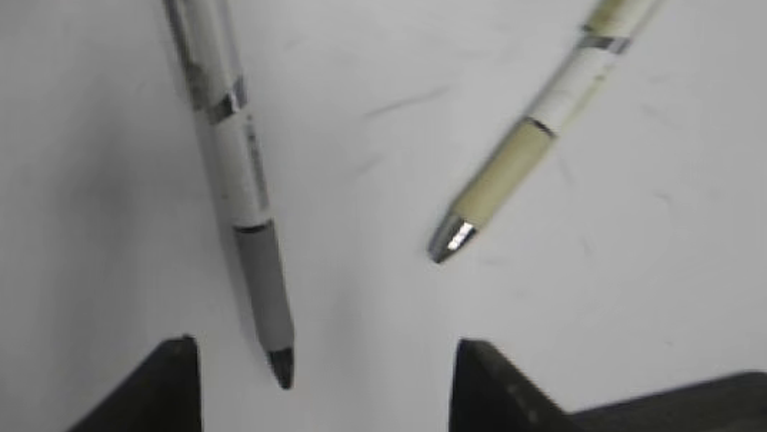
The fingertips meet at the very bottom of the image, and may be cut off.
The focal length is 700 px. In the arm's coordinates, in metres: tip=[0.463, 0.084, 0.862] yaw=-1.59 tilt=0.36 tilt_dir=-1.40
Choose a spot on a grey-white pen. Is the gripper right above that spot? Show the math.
Grey-white pen: at (226, 142)
Spot straight below the gripper: (211, 230)
Error right in the image ≈ 0.004 m
Error up in the image ≈ 0.026 m
Image right, in the arm's axes = (cos(yaw), sin(yaw)) = (cos(-1.59), sin(-1.59)) = (-0.019, -1.000)
Image up, in the arm's axes = (-sin(yaw), cos(yaw)) = (1.000, -0.019)
Move = error right · image right + error up · image up = 0.004 · (-0.019, -1.000) + 0.026 · (1.000, -0.019) = (0.026, -0.004) m
Goal = tip + move = (0.463, 0.084) + (0.026, -0.004) = (0.489, 0.080) m
Distance to move = √(0.026² + (-0.004)²) = 0.026 m
Lined up (within 0.02 m)? 0.026 ≥ 0.02, so no
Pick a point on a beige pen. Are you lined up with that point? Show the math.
Beige pen: at (560, 92)
Spot straight below the gripper: (211, 230)
Error right in the image ≈ 0.118 m
Error up in the image ≈ 0.034 m
Image right, in the arm's axes = (cos(yaw), sin(yaw)) = (cos(-1.59), sin(-1.59)) = (-0.019, -1.000)
Image up, in the arm's axes = (-sin(yaw), cos(yaw)) = (1.000, -0.019)
Move = error right · image right + error up · image up = 0.118 · (-0.019, -1.000) + 0.034 · (1.000, -0.019) = (0.032, -0.119) m
Goal = tip + move = (0.463, 0.084) + (0.032, -0.119) = (0.495, -0.035) m
Distance to move = √(0.032² + (-0.119)²) = 0.123 m
Lined up (within 0.02 m)? 0.123 ≥ 0.02, so no
